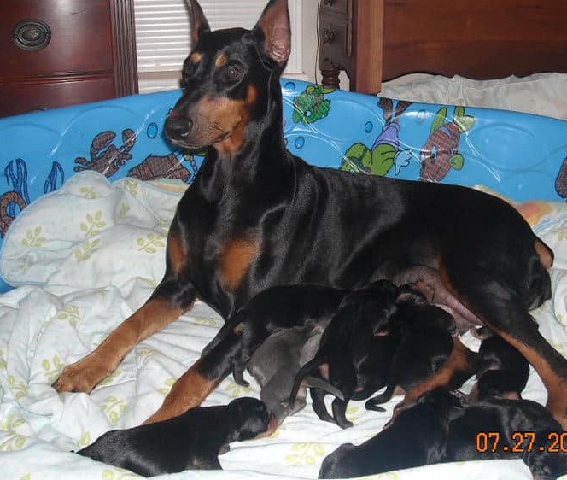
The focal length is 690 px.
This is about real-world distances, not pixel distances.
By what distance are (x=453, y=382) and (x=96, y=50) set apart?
2.62 metres

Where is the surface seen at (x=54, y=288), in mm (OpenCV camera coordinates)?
(-1001, 211, 3027)

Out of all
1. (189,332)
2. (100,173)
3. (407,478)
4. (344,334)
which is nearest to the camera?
(407,478)

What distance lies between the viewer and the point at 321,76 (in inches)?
188

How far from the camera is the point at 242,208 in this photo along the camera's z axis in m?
2.52

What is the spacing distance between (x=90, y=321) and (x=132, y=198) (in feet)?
2.83

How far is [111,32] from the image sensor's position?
12.3ft

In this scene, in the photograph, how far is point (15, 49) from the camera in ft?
12.0

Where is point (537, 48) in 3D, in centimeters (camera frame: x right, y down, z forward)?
(147, -111, 398)

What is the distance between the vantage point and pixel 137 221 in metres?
3.40

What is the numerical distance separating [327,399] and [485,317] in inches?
25.2

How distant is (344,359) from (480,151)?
1.74 metres

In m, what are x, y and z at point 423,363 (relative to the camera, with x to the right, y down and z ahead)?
(0.46, 0.40, 2.26)

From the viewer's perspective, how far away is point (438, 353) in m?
2.29

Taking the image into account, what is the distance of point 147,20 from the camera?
191 inches

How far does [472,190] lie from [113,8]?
7.05 ft

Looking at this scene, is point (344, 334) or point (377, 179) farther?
point (377, 179)

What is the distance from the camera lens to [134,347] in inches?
103

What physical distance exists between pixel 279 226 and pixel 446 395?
86 cm

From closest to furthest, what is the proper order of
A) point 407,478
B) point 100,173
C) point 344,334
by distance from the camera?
point 407,478, point 344,334, point 100,173

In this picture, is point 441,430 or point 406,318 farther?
point 406,318

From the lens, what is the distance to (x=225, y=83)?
2.36 m

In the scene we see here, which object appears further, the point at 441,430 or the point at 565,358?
the point at 565,358
